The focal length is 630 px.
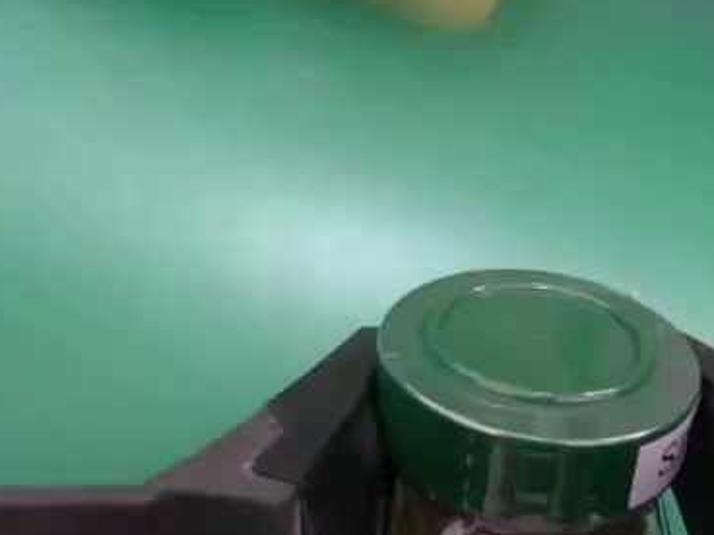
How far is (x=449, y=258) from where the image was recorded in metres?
0.227

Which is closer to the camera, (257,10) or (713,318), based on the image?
(713,318)

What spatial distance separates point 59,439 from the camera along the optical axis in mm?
227

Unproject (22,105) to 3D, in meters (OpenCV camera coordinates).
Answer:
(-0.122, -0.060, 0.254)

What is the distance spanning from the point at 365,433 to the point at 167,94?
0.660ft

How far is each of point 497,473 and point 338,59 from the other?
0.670ft

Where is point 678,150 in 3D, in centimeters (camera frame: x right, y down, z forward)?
(12.4, -4.6, 22.6)

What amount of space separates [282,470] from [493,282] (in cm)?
5.1

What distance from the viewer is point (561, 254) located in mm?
223

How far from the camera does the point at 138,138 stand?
0.810 feet

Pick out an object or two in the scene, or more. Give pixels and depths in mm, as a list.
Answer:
- green-topped jar [536,377]: 80 mm

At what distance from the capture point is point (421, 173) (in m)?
0.234

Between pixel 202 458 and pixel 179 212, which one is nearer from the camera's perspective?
pixel 202 458

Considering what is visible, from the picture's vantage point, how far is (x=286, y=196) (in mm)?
237

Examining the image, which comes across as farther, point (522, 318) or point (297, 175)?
point (297, 175)

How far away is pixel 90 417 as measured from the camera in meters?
0.228

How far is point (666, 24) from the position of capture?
237mm
